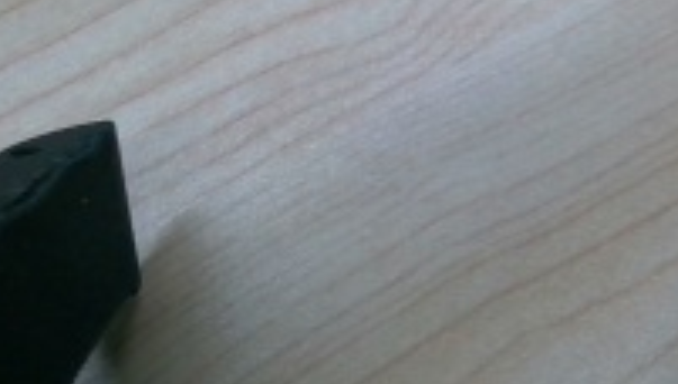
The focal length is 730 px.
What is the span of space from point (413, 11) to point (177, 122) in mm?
38

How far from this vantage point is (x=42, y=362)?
0.071 m

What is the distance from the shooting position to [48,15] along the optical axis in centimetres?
11.5

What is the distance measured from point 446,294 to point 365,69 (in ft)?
0.115

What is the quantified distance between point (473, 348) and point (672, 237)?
0.031 m

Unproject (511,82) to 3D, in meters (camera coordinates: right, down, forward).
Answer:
(0.025, -0.016, 0.103)

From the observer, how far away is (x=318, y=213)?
99mm

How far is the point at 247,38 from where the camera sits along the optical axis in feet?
0.362

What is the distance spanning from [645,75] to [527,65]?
0.057 ft

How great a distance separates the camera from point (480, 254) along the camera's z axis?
95 millimetres

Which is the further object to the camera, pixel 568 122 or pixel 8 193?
pixel 568 122

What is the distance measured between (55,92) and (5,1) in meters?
0.019

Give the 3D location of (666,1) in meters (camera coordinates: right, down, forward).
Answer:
(0.050, -0.029, 0.105)

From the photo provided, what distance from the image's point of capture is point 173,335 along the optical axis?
96 millimetres

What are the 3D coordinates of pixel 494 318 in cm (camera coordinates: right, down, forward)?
(2.0, 1.6, 9.2)

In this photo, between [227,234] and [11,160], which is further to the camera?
[227,234]

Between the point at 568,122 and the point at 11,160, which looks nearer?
the point at 11,160

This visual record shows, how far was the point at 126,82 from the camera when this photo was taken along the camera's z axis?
110mm

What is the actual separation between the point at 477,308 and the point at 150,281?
0.139 feet

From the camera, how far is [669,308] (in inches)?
3.52

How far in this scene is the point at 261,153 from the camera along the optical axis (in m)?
0.103
